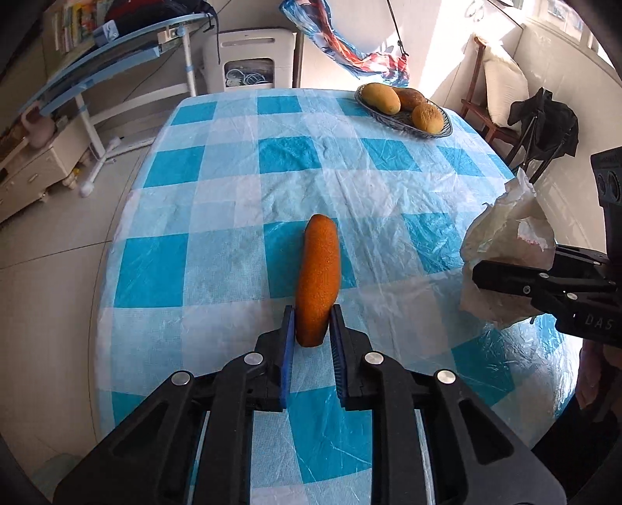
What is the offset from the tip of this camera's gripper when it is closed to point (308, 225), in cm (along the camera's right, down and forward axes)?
(0.0, -5.2, 2.2)

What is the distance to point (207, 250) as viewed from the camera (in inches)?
5.92

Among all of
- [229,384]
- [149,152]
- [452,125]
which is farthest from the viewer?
[452,125]

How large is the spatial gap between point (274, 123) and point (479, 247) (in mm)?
234

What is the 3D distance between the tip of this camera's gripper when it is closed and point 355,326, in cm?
2.8

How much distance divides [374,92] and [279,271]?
27.8cm

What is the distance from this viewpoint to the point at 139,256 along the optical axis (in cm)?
14.1

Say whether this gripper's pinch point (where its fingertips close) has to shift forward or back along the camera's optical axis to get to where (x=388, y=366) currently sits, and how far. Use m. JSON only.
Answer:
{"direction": "back", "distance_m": 0.060}

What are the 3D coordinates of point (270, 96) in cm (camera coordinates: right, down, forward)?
(-5.3, -21.4, 27.7)

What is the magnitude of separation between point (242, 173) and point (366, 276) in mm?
132

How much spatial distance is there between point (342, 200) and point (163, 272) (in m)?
0.143

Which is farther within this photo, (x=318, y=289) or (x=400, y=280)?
(x=400, y=280)

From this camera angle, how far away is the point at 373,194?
0.194m

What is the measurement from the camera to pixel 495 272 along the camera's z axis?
0.112 m

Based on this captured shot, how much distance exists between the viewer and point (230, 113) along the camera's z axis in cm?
24.8

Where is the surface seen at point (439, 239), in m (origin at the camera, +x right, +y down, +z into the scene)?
(0.107, -0.011, 0.175)

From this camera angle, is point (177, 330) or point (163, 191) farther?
point (163, 191)

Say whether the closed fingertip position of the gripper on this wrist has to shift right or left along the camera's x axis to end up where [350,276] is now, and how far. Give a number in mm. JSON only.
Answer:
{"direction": "right", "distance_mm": 26}

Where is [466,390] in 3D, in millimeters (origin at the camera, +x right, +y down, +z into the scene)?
(50, 44, 54)

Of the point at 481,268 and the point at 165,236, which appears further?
the point at 165,236

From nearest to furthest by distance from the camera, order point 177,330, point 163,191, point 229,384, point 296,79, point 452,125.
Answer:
point 229,384
point 177,330
point 163,191
point 452,125
point 296,79

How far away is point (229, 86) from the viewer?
0.767 metres

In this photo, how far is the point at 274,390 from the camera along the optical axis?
0.067 metres

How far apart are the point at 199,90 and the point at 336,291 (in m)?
1.072

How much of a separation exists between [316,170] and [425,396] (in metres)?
0.187

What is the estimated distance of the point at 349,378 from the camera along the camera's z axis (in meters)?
0.070

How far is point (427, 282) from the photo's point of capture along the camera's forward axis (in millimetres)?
153
